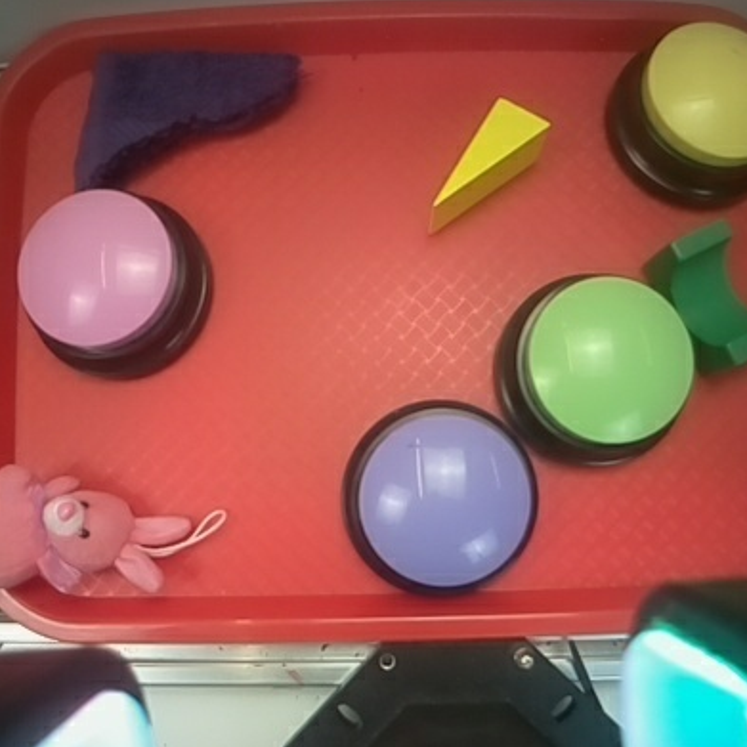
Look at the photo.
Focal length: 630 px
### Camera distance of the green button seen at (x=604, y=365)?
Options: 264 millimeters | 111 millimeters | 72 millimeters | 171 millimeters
264 millimeters

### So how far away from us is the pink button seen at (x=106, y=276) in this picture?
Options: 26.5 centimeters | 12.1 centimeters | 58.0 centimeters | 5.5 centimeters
26.5 centimeters

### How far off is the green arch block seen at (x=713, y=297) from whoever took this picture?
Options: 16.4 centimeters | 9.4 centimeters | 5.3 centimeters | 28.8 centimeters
28.8 centimeters

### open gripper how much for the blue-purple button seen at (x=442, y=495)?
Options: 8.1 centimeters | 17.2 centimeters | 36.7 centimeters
8.1 centimeters

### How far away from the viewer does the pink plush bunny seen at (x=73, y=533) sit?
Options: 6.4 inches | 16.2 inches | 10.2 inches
10.2 inches

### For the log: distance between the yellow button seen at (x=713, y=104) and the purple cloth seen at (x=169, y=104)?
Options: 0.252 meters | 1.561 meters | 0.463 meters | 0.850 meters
0.252 meters

